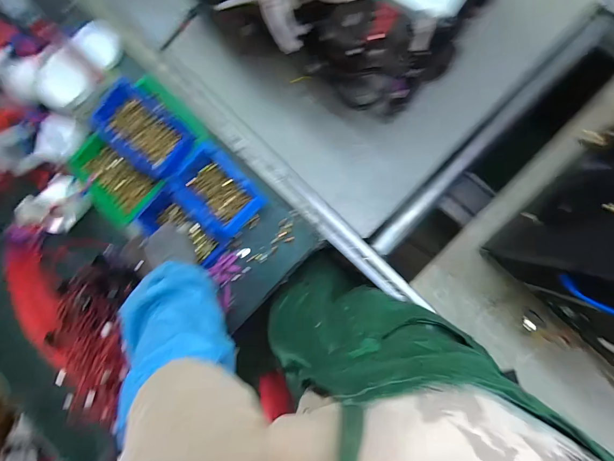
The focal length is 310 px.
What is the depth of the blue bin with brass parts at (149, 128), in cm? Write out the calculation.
Edge pixels: (102, 99), (181, 161)
Physical span ~ 19.2 cm
Span in pixels = sqrt((181 - 102)**2 + (161 - 99)**2) = 100 px
Depth = focal length * physical span / span in pixels = 310 * 19.2 / 100 = 59.5 cm
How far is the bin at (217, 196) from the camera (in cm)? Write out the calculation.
Edge pixels: (184, 160), (247, 223)
Physical span ~ 17.8 cm
Span in pixels = sqrt((247 - 184)**2 + (223 - 160)**2) = 89 px
Depth = focal length * physical span / span in pixels = 310 * 17.8 / 89 = 62.0 cm
